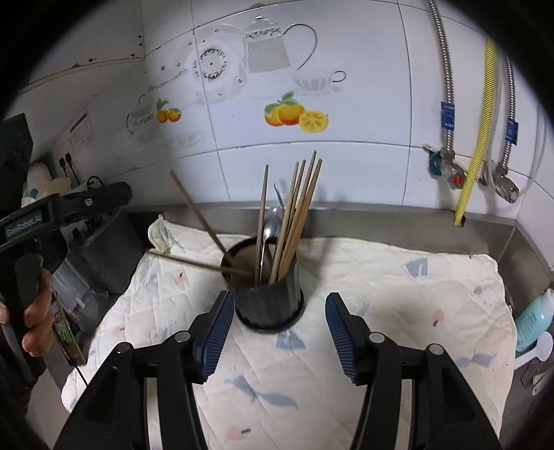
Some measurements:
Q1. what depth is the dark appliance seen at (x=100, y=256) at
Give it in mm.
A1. Roughly 347 millimetres

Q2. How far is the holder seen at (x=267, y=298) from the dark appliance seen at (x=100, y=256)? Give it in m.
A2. Roughly 0.390 metres

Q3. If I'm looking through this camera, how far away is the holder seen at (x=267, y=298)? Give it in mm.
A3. Roughly 255 millimetres

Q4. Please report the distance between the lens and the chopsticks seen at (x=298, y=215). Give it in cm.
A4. Roughly 26.3 centimetres

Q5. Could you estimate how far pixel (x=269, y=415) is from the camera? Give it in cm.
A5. Roughly 20.4 centimetres

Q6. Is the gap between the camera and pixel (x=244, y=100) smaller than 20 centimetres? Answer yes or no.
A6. No

